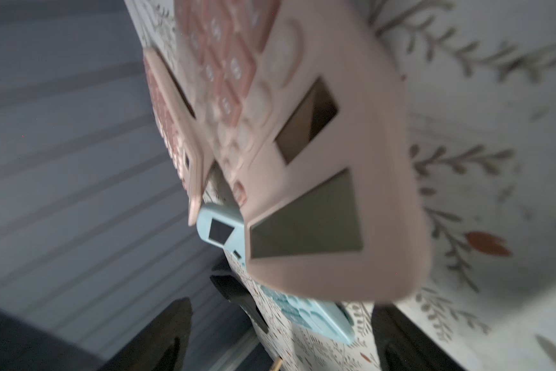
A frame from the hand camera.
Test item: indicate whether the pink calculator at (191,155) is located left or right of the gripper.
Easy: left.

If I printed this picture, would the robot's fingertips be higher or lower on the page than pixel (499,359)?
In the picture, the robot's fingertips appear higher than pixel (499,359).

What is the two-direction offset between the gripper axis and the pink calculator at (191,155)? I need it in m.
You'd move 0.078 m left and 0.031 m up.

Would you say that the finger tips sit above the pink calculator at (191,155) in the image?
No.

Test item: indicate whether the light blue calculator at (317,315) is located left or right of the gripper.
Easy: right.

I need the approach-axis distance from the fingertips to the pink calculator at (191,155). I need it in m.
About 0.109 m, forward only.

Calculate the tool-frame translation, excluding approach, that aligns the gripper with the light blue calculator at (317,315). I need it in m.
Shift 0.024 m right and 0.062 m down.

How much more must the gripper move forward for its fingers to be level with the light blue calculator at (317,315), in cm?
Around 4.2 cm to go.

